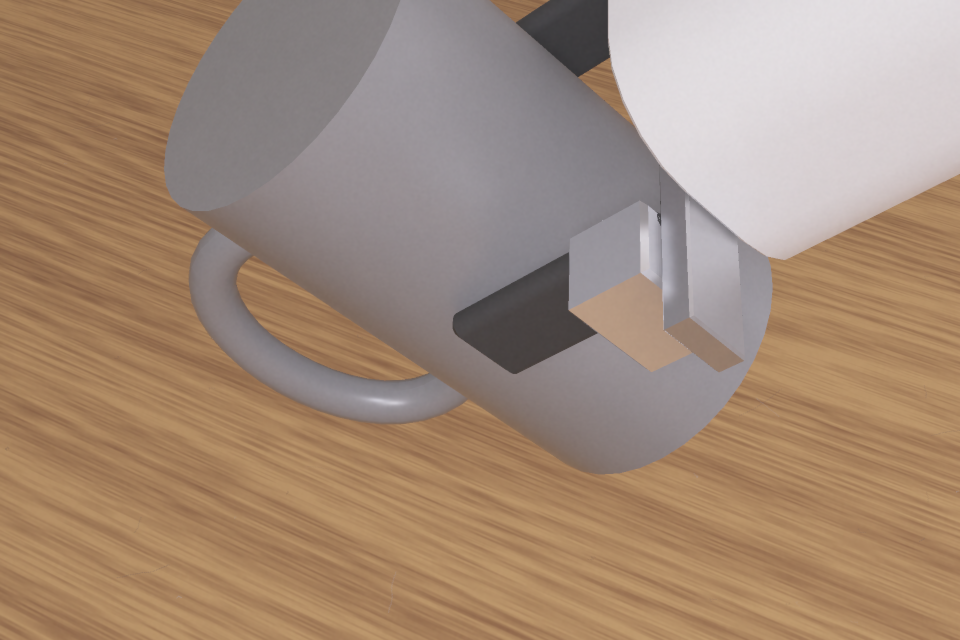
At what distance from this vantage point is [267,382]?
36.3 cm

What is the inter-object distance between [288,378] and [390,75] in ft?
0.34

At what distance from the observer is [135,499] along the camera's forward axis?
748 mm

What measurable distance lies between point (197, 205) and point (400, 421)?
9.5 centimetres

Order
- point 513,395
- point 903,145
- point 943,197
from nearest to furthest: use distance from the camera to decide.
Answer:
point 903,145 → point 513,395 → point 943,197

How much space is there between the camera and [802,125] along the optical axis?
26.3cm

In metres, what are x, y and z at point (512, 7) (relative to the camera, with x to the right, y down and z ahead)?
(0.022, -0.211, 1.123)

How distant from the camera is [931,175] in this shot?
10.71 inches

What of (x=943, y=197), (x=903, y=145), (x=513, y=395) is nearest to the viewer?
(x=903, y=145)

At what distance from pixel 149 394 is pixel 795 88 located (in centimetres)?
59.0

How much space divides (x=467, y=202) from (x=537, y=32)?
2.38 inches

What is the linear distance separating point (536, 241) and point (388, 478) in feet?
1.53

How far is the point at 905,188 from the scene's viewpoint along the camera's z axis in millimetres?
275

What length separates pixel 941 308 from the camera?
858 millimetres

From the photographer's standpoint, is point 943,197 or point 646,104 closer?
point 646,104

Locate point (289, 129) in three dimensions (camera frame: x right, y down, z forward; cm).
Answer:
(-3.3, -3.3, 28.5)

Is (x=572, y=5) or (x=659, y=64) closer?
(x=659, y=64)

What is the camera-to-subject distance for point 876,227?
36.07 inches

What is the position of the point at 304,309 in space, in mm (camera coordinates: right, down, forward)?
(-90, -5, 859)

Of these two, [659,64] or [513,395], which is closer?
[659,64]

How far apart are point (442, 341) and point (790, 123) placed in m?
0.08

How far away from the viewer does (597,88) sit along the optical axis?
3.402ft

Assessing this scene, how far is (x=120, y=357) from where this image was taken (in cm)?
82.8
